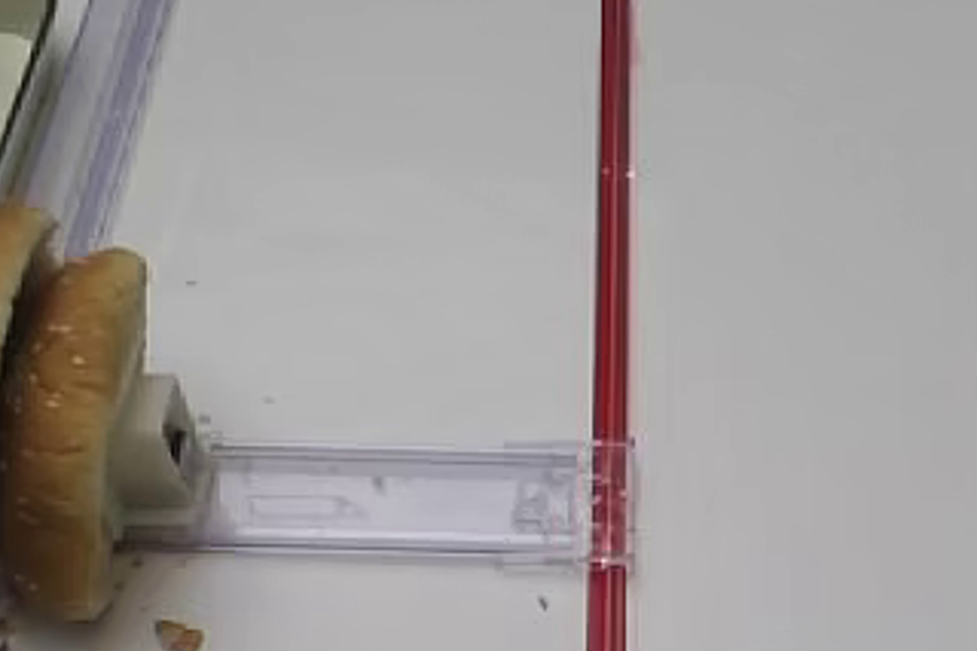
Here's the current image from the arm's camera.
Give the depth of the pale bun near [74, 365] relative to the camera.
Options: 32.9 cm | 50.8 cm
32.9 cm
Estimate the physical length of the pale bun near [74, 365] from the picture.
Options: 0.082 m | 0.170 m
0.082 m
